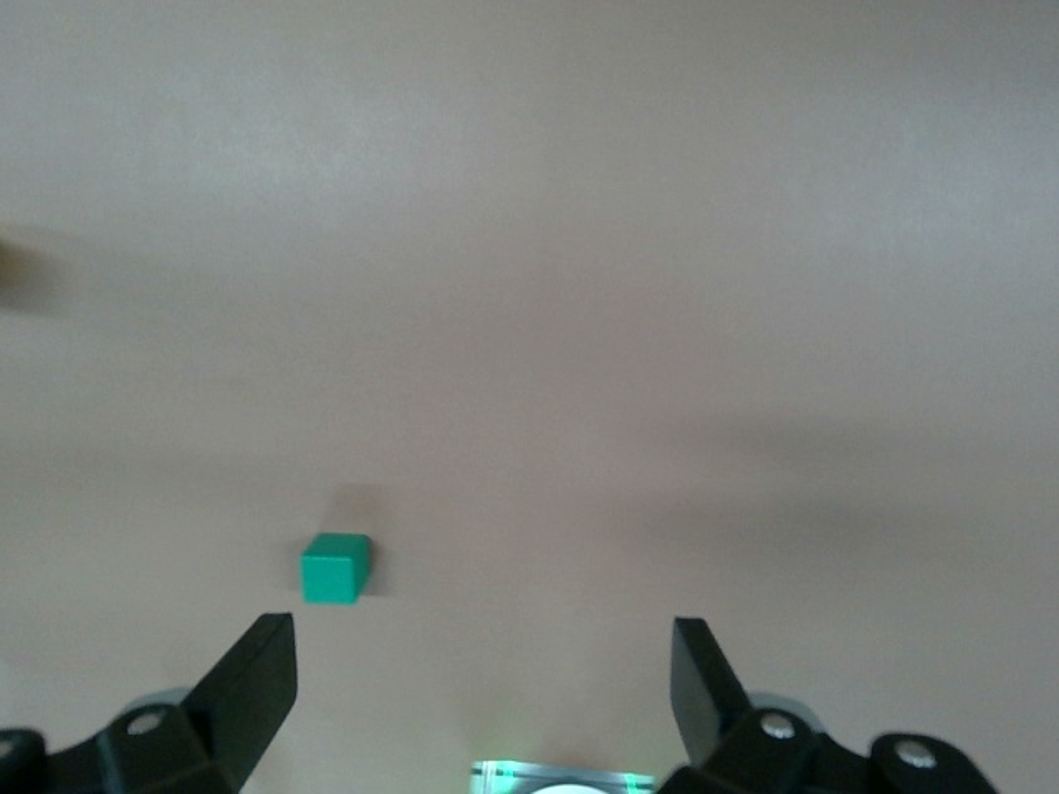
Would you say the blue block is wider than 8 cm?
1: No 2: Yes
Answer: 1
